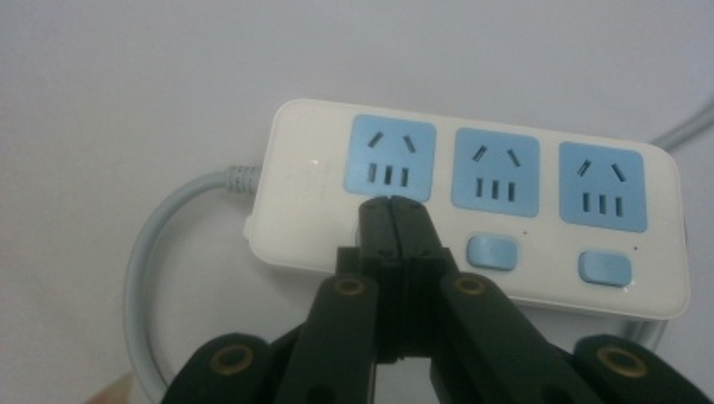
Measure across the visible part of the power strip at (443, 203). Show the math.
Actual size: about 16.4 cm
Endpoints: (261, 179), (685, 237)
Apparent size = sqrt((685 - 261)^2 + (237 - 179)^2) = 428 px
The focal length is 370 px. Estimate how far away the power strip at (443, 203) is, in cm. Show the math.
Depth = focal length * actual size / apparent size = 370 * 16.4 / 428 = 14.2 cm
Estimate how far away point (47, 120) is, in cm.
18.2
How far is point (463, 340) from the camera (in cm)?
6.1
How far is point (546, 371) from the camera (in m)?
0.05
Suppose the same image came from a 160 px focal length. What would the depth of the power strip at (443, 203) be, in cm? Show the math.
Depth = focal length * actual size / apparent size = 160 * 16.4 / 428 = 6.1 cm
